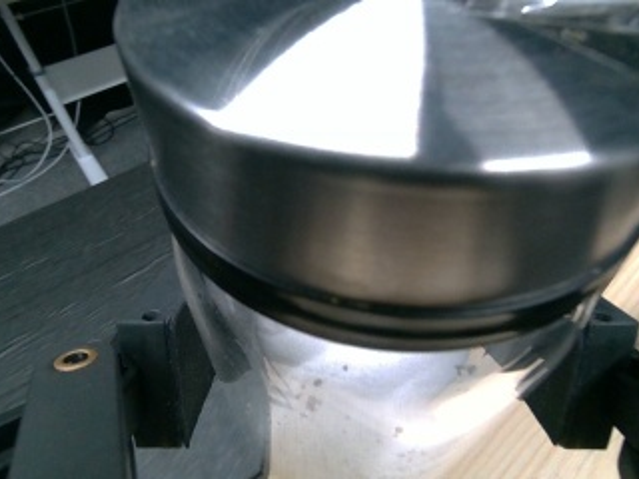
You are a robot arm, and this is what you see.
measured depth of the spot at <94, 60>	1.663 meters
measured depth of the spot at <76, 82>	1.620 meters
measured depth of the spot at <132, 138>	1.815 meters
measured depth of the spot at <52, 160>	1.753 meters
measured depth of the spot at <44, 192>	1.618 meters
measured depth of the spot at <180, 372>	0.076 meters
